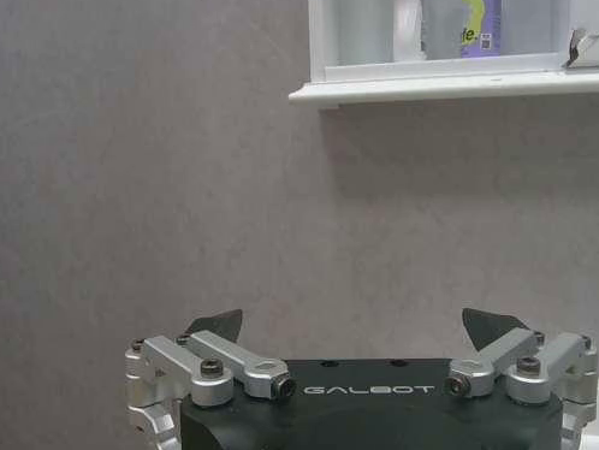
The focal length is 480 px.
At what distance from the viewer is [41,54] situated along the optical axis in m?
0.76

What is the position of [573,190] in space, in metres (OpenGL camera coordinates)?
(0.342, 0.043, -0.563)

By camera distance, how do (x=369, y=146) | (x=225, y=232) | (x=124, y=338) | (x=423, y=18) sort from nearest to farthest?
(x=423, y=18) → (x=369, y=146) → (x=225, y=232) → (x=124, y=338)

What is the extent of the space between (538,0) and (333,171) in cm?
33.0

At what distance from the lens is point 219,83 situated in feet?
2.23

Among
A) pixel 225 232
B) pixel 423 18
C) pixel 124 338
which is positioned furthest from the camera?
pixel 124 338

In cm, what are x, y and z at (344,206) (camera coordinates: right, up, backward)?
(6.3, 2.6, -65.5)

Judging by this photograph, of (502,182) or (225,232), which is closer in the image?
(502,182)

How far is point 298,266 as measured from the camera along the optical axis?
691 millimetres

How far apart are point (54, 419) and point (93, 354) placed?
0.17 m

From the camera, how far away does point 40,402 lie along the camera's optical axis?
2.899 feet

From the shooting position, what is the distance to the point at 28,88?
0.78 metres

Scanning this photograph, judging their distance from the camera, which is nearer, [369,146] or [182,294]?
[369,146]

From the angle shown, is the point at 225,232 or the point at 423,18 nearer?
the point at 423,18

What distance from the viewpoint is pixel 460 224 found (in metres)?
0.61

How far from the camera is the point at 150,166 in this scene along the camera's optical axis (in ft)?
2.42

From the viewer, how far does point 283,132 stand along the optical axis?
66.4cm

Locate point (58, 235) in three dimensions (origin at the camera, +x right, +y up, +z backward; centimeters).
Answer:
(-40.2, -1.6, -80.9)

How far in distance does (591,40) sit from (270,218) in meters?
0.45

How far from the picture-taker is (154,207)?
29.37 inches

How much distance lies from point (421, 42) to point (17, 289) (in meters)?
0.78

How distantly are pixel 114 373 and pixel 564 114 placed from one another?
795 millimetres

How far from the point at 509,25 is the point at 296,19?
276 mm
